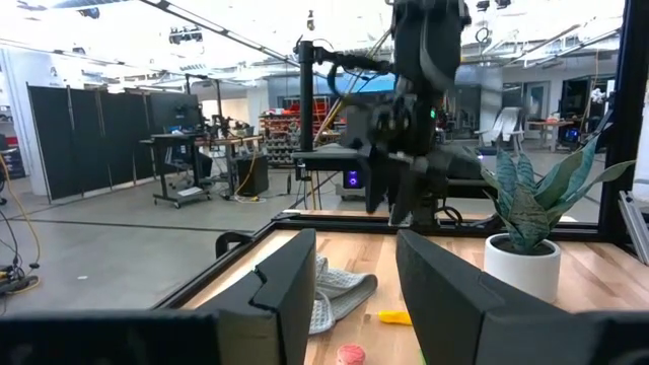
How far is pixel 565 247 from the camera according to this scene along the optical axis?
2.056 feet

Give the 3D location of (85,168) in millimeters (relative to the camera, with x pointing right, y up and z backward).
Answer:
(-2961, 205, -3982)

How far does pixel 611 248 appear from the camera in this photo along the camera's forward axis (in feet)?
2.006

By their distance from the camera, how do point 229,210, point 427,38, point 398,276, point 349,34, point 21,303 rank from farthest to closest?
point 349,34, point 229,210, point 21,303, point 398,276, point 427,38

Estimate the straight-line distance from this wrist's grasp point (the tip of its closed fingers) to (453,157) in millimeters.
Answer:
279

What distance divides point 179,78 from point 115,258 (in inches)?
129.56

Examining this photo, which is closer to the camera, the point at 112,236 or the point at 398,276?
the point at 398,276

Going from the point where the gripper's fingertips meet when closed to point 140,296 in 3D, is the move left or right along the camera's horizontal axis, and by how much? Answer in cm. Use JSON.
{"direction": "left", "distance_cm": 112.2}

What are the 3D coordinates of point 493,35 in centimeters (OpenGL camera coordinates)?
(225.3, 203.2, -442.2)

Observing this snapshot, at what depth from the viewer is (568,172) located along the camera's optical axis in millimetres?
434

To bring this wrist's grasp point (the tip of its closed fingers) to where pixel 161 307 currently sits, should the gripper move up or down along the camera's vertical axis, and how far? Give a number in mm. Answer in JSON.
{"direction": "down", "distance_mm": 155}

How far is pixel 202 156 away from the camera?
4.107 meters

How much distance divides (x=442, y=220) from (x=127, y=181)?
183.38 inches

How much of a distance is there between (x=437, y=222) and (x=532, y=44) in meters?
4.878

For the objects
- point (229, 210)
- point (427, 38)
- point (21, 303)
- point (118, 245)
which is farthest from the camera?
point (229, 210)

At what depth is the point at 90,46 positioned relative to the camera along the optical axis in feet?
13.865

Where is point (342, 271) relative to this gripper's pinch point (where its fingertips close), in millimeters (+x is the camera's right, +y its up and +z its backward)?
(14, -120, -423)

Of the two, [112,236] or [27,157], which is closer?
[112,236]

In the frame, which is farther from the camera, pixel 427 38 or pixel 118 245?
pixel 118 245

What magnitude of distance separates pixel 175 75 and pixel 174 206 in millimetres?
2241

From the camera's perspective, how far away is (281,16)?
4.470 meters

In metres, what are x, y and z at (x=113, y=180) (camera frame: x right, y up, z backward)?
(-2.786, 0.060, -4.233)

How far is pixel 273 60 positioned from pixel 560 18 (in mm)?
3926

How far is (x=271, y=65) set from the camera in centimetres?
494.7

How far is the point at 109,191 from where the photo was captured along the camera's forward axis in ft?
13.874

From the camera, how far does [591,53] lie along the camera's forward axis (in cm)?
431.7

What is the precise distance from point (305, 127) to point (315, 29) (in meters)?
3.886
